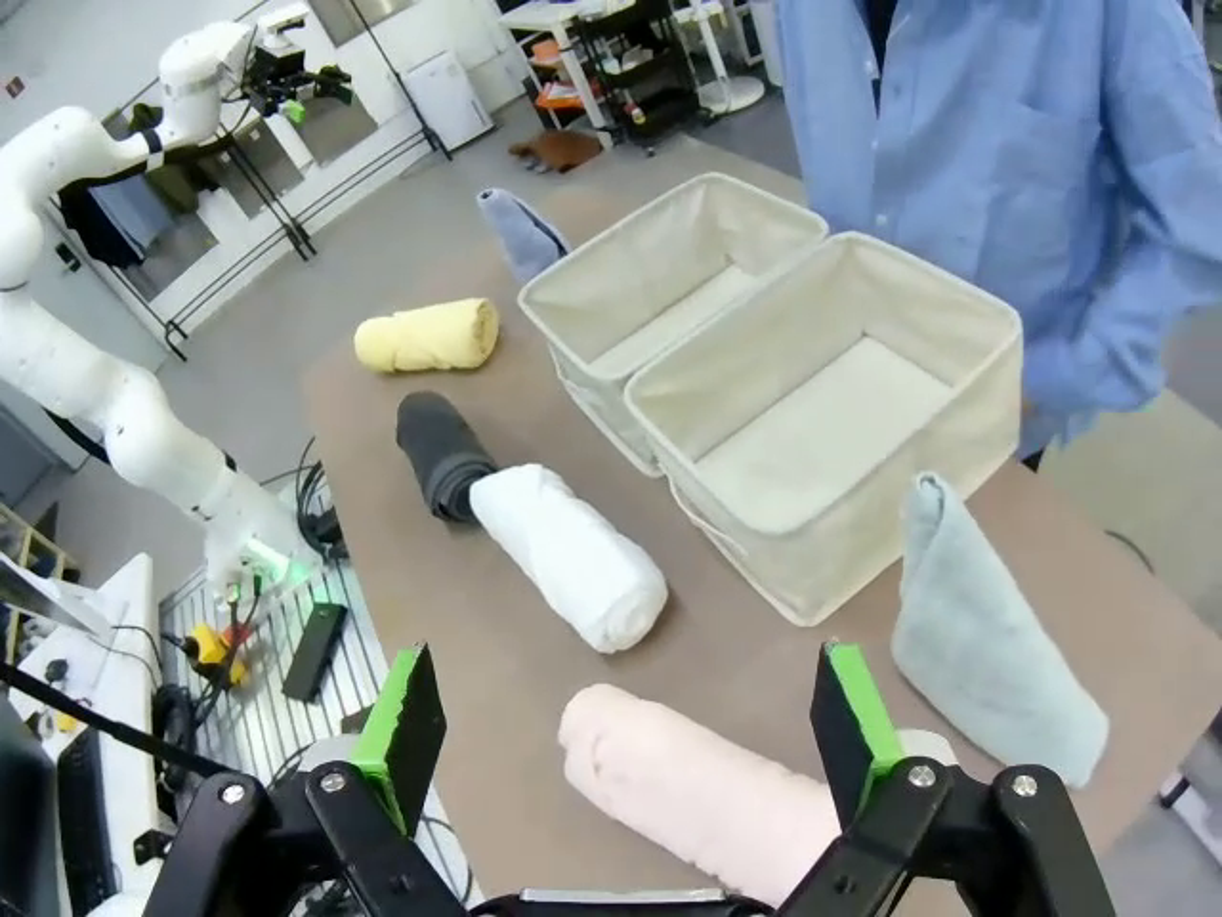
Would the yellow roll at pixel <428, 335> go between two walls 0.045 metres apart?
nope
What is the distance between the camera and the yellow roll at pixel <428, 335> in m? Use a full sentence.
From the viewpoint of this photo, the yellow roll at pixel <428, 335> is 0.899 metres away.
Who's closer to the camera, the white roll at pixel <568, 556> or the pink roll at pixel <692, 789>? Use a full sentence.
Of the two, the white roll at pixel <568, 556> and the pink roll at pixel <692, 789>, the one nearest the camera is the pink roll.
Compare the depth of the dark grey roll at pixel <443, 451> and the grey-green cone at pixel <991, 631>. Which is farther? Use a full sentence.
As for the dark grey roll at pixel <443, 451> and the grey-green cone at pixel <991, 631>, the farther away is the dark grey roll.
